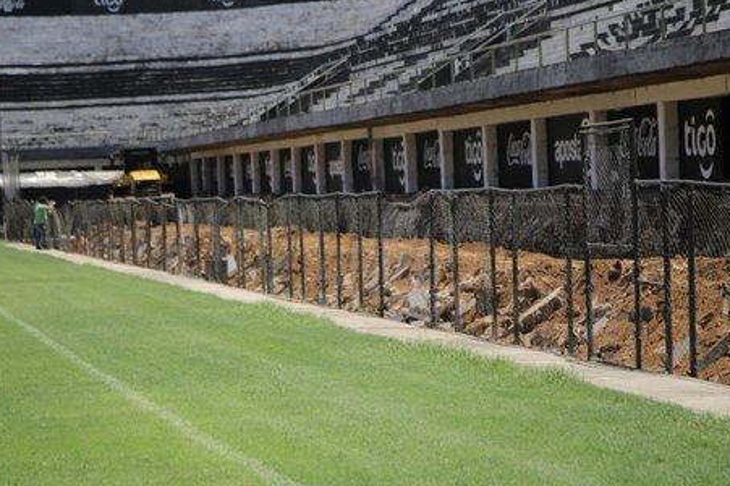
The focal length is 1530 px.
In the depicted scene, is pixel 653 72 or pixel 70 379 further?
pixel 653 72

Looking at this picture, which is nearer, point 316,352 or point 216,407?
point 216,407

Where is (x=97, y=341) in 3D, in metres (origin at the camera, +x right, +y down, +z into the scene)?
(-3.50, 1.28, 20.11)

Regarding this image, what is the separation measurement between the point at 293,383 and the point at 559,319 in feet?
19.2

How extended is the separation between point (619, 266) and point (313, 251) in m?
14.1

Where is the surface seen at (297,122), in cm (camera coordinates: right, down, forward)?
(-246, -437, 5564)

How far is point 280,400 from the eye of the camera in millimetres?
13732

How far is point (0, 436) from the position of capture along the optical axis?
12233 millimetres

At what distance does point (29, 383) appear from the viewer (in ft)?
52.0

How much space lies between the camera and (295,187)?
63.5m

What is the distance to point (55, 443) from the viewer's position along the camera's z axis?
38.8 feet

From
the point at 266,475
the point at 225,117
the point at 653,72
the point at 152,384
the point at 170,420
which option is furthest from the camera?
the point at 225,117

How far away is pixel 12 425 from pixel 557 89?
72.5 feet

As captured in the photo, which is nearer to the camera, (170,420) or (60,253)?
(170,420)

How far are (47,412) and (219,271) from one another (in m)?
20.9

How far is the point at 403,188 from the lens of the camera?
5037 cm

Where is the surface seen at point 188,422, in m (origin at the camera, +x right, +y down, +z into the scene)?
(-1.45, 1.47, 12.63)

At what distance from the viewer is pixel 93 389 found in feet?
49.6

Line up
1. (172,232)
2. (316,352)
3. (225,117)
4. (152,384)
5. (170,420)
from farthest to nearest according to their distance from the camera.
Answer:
(225,117) > (172,232) > (316,352) > (152,384) > (170,420)

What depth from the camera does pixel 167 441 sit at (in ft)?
38.3

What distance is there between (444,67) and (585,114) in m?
7.74

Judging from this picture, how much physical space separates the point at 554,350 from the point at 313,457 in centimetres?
801

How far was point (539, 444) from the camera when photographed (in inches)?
434
